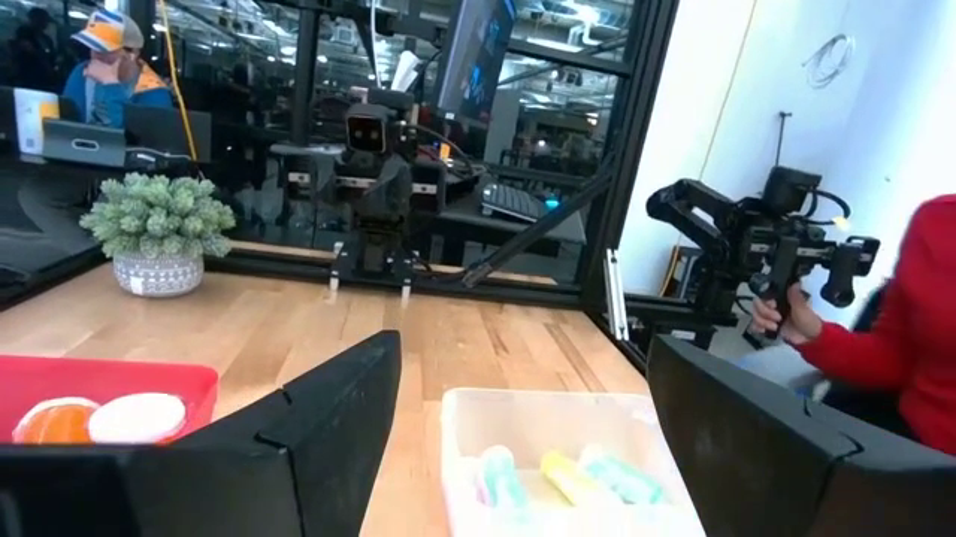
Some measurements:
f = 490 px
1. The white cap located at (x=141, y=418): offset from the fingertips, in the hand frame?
left 0.208 metres, down 0.118 metres, forward 0.134 metres
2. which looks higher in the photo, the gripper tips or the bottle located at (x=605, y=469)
the gripper tips
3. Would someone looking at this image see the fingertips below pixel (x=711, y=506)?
no
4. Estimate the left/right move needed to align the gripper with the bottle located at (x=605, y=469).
right 0.087 metres
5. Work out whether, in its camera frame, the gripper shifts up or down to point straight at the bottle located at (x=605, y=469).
down
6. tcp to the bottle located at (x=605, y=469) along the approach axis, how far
0.209 metres
